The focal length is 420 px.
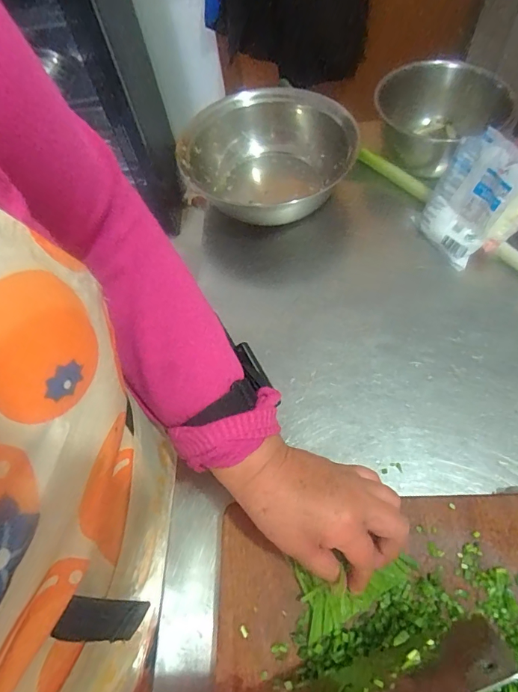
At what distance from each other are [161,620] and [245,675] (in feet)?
0.330

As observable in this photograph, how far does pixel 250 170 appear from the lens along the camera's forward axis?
71.1 centimetres

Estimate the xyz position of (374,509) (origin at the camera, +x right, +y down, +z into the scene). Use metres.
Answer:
(0.092, 0.129, 0.332)

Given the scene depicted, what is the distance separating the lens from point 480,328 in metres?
0.521

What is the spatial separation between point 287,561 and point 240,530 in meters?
0.053

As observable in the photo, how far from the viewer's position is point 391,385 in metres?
0.502

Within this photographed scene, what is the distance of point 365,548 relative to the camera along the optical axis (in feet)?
1.067

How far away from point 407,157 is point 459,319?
11.55 inches

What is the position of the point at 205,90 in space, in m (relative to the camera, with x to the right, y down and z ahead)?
(-0.192, -0.915, 1.490)

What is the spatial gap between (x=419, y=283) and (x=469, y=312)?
77 mm

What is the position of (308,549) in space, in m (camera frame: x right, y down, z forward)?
(0.039, 0.157, 0.326)

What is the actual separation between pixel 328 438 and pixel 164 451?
0.193 m

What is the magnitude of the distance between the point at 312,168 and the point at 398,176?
0.475ft

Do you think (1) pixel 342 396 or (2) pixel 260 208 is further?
(2) pixel 260 208

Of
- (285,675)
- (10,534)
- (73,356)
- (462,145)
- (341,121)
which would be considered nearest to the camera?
(10,534)

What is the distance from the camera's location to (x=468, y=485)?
0.438m

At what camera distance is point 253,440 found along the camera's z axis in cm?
32.2

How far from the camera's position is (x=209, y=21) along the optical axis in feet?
4.464

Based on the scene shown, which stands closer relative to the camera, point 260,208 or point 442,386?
point 442,386

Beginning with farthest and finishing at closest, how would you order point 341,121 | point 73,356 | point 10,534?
point 341,121
point 73,356
point 10,534

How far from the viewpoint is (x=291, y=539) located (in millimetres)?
322

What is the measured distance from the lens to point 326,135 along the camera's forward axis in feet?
2.149

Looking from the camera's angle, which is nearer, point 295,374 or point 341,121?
point 295,374
